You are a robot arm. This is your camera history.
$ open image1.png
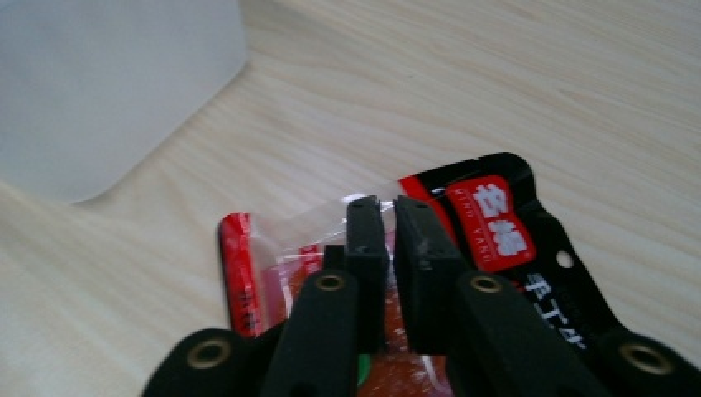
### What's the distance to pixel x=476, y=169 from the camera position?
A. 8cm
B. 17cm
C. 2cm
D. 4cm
B

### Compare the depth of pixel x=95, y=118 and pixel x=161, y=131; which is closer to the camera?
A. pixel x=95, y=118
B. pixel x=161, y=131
A

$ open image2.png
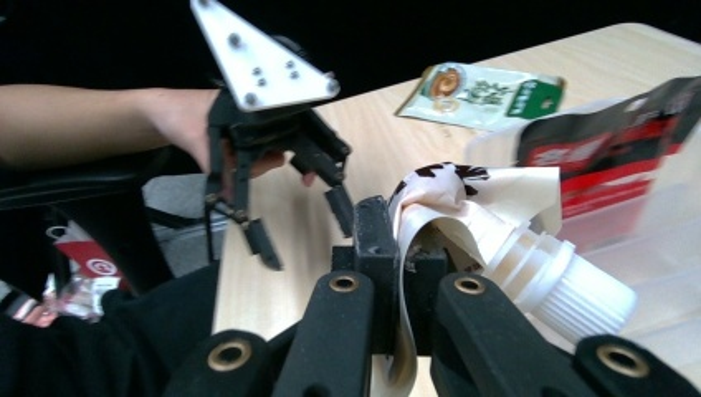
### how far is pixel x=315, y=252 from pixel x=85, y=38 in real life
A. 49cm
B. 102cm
B

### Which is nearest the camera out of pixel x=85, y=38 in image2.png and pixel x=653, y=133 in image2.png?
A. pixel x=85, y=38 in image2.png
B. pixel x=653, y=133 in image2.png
B

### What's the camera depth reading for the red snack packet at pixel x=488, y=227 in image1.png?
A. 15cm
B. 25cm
A

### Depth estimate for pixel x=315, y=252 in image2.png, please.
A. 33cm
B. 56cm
A

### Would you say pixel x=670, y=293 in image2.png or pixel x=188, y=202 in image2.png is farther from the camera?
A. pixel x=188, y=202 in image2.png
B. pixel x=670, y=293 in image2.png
A

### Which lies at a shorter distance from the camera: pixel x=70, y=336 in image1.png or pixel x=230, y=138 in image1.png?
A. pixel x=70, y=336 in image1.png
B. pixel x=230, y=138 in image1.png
A

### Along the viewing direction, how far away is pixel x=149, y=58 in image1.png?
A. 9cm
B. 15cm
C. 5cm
B

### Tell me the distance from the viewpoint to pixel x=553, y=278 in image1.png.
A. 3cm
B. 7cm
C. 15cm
C

